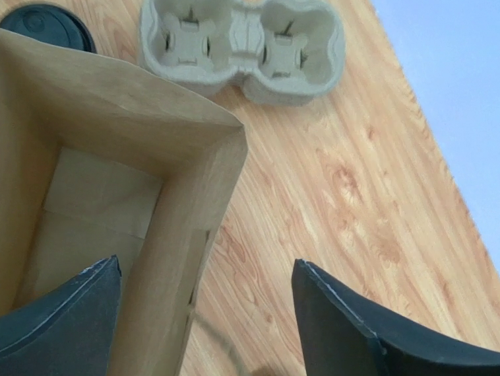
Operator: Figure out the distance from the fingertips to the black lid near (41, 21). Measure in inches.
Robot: about 12.8 inches
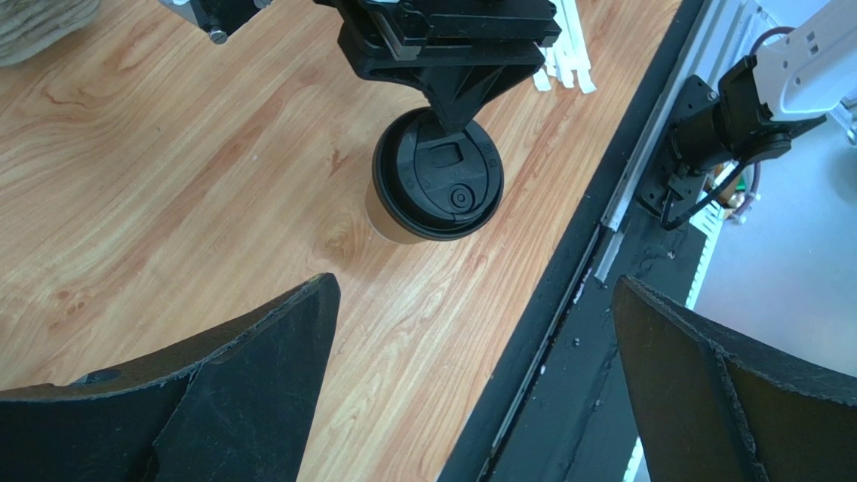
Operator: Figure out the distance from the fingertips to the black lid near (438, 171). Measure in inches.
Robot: about 6.5 inches
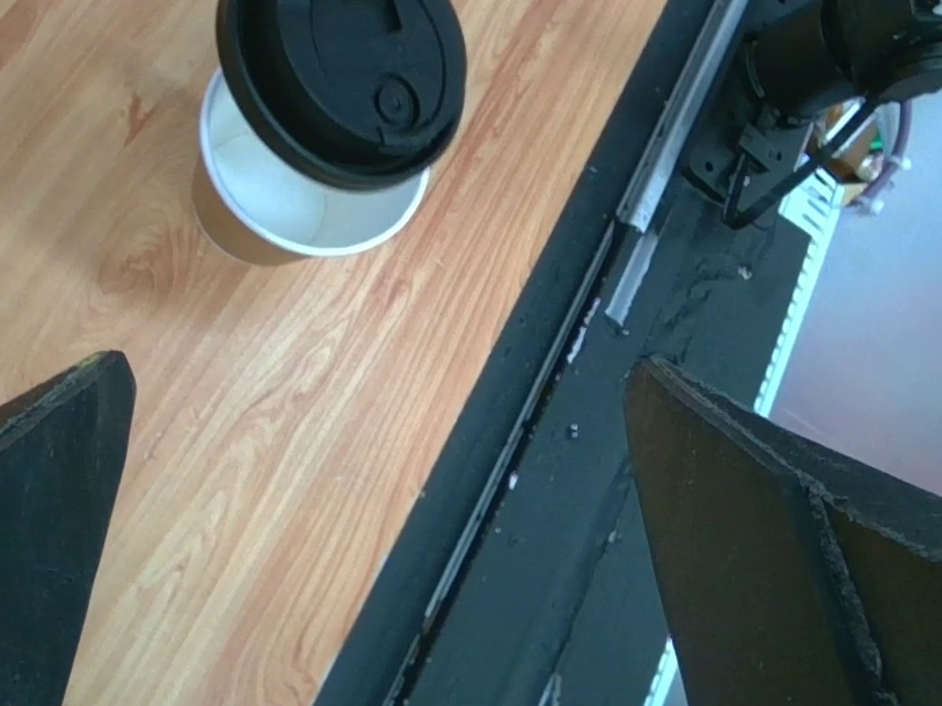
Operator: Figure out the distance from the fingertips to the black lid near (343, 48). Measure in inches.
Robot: about 5.6 inches
